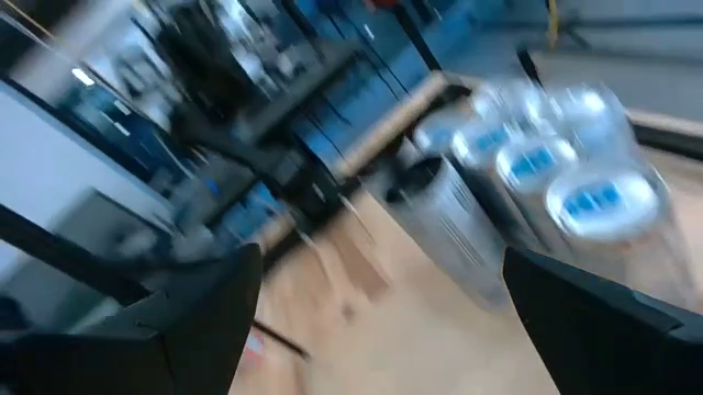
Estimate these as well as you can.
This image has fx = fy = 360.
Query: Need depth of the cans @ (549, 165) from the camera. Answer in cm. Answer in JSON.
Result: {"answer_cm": 22.1}
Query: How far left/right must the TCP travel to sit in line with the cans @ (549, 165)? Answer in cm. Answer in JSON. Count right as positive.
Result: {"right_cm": 10.9}
